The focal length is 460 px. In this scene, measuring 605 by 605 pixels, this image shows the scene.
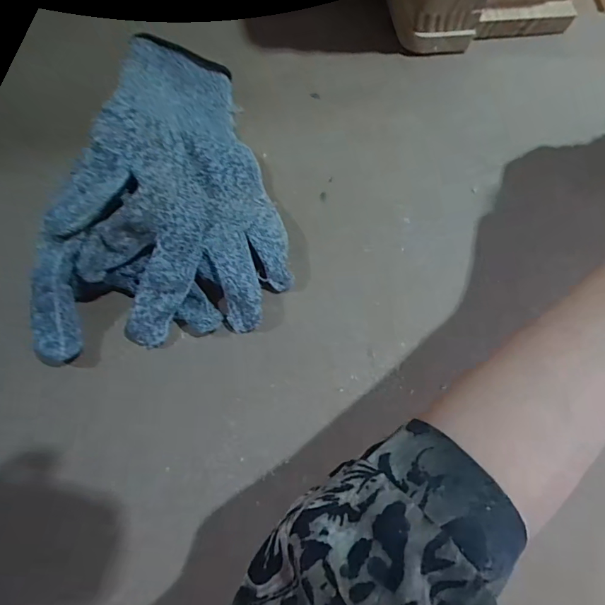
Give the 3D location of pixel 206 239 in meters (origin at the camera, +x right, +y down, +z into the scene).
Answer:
(-0.058, -0.038, 0.282)

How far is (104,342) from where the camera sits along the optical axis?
0.289 metres

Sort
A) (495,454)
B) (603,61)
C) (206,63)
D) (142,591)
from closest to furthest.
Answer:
1. (495,454)
2. (142,591)
3. (206,63)
4. (603,61)

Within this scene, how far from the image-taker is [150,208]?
0.831ft

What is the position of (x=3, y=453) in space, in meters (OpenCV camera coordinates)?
(-0.193, 0.097, 0.298)

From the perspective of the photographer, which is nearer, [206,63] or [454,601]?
[454,601]

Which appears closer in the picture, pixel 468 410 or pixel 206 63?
pixel 468 410

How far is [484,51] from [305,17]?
14.0 centimetres

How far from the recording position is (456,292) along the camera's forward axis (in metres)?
0.301

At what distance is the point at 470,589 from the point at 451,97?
0.321m

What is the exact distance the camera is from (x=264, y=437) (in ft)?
0.903

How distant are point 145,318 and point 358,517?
0.181 metres

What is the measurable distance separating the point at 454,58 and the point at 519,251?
0.528ft

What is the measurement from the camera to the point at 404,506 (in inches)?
5.42

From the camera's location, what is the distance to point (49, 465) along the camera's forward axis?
0.261 m

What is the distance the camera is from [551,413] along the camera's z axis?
5.77 inches

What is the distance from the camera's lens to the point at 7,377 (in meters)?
0.322

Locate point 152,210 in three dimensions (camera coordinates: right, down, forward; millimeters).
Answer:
(-83, -51, 254)

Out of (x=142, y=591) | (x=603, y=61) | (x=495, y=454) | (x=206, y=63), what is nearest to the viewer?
(x=495, y=454)

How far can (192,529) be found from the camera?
261 millimetres

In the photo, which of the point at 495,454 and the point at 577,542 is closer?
the point at 495,454

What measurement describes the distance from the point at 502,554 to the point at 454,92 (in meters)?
0.315

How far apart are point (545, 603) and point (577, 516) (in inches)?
2.02
